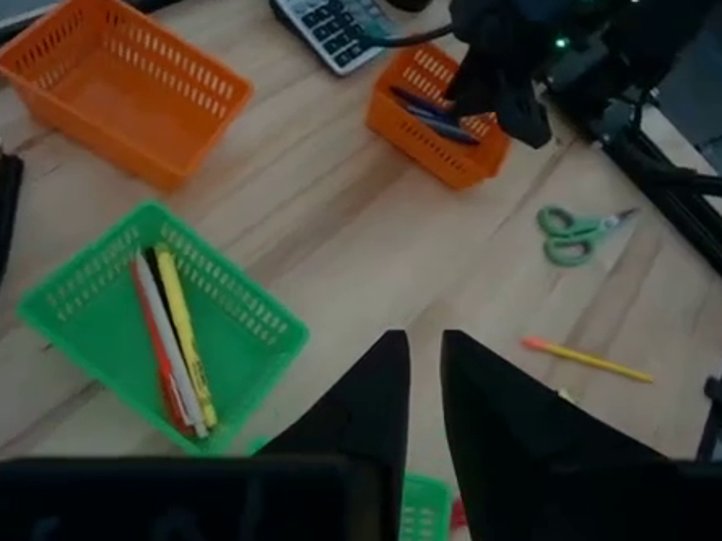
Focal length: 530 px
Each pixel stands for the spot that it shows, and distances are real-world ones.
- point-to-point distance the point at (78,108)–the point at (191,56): 101 millimeters
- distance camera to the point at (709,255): 709 millimeters
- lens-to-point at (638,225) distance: 678 millimeters
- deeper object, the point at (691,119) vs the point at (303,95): the point at (691,119)
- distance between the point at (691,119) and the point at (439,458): 2584 millimeters
